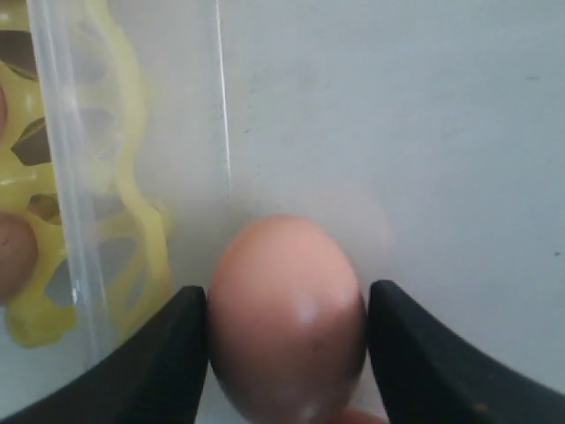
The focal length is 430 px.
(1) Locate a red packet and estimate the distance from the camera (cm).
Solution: I can't see the red packet here.
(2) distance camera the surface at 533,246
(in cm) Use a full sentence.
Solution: The camera's distance to the surface at 533,246 comes out to 11.1 centimetres.
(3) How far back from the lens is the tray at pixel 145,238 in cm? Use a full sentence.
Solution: The range from the camera to the tray at pixel 145,238 is 13.1 centimetres.
